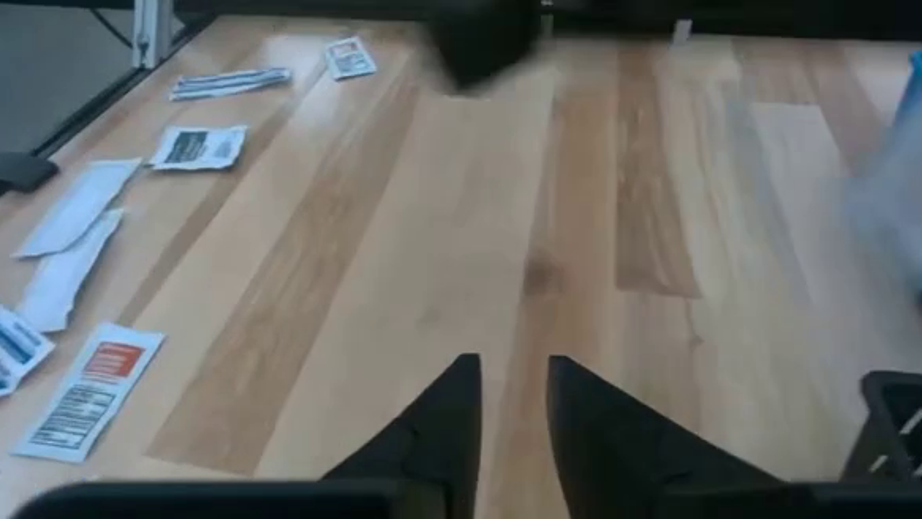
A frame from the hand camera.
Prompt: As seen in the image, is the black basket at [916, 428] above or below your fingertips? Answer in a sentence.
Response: The black basket at [916, 428] appears below the fingertips in the image.

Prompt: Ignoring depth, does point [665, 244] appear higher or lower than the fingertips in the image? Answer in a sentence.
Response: In the image, point [665, 244] appears higher than the fingertips.

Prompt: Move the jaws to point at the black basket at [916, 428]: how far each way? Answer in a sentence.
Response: For the TCP to aim directly at the black basket, the required in-plane correction is 0.126 metres to the right and 0.039 metres down.

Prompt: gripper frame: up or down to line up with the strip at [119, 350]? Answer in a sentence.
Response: For pointing at the strip at [119, 350], the required vertical shift in the gripper's own frame is down.

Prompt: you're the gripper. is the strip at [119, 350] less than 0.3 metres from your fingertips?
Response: yes

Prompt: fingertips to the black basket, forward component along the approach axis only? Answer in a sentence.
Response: Ignoring sideways offset, the black basket is ahead of the fingertips along the gripper's axis by 0.033 metres.

